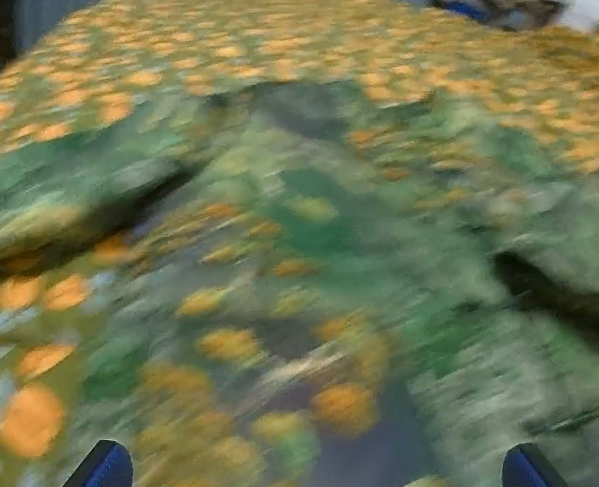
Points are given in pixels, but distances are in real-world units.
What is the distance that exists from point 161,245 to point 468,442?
23.2cm

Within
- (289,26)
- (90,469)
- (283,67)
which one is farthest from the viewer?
(289,26)

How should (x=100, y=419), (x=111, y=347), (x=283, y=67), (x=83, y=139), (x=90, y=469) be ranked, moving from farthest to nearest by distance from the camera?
(x=283, y=67)
(x=83, y=139)
(x=111, y=347)
(x=100, y=419)
(x=90, y=469)

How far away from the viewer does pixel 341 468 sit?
0.173 meters

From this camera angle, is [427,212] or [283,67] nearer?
[427,212]

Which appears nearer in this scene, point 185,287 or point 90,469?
point 90,469

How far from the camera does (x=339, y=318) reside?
25.6 centimetres

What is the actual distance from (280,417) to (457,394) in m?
0.098

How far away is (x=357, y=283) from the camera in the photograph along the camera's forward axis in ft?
0.943

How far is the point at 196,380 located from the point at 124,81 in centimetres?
54.6

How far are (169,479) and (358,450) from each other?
84mm

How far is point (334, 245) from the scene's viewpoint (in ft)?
1.051

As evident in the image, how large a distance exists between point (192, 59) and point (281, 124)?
365 millimetres

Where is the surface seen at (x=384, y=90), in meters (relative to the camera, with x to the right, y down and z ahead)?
(0.136, -0.255, 0.699)

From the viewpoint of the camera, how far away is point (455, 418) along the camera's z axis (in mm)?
205

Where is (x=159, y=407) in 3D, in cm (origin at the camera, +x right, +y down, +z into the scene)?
(-6.5, 7.3, 18.6)

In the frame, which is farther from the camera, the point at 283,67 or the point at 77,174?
the point at 283,67

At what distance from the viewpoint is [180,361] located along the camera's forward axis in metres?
0.210

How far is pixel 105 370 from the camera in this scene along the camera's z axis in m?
0.206

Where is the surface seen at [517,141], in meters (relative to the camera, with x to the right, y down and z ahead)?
(0.291, -0.148, 0.546)

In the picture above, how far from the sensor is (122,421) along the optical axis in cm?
17.7

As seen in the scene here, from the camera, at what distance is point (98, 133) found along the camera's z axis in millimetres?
437

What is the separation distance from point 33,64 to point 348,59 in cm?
57.9
